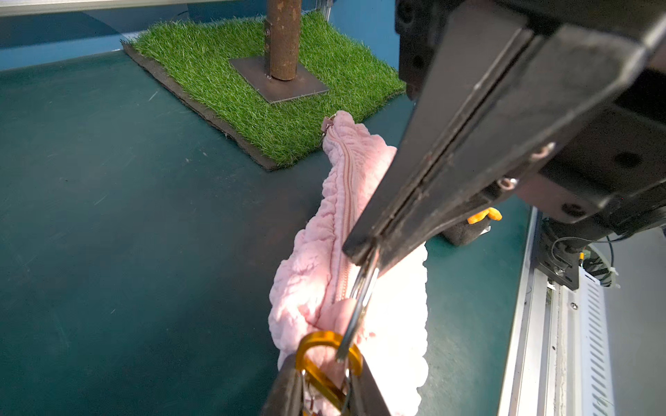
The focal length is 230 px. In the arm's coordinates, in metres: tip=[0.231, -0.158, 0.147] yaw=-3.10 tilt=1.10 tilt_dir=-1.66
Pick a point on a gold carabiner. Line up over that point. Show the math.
Gold carabiner: at (327, 338)
Spot straight below the gripper: (329, 354)
Offset right in the image ≈ -0.004 m
Offset up in the image ≈ 0.003 m
Image right, in the arm's axes = (cos(yaw), sin(yaw)) = (cos(-3.10), sin(-3.10)) = (-0.999, -0.042)
Image up, in the arm's axes = (-sin(yaw), cos(yaw)) = (0.042, -0.999)
Move = offset right × image right + offset up × image up = -0.004 × (-0.999, -0.042) + 0.003 × (0.042, -0.999) = (0.004, -0.003) m
Goal = tip + move = (0.231, -0.158) + (0.004, -0.003) = (0.235, -0.161) m
Length of the move = √(0.004² + (-0.003)²) = 0.005 m
Lined up before the move (within 0.02 m)? 0.005 < 0.02, so yes
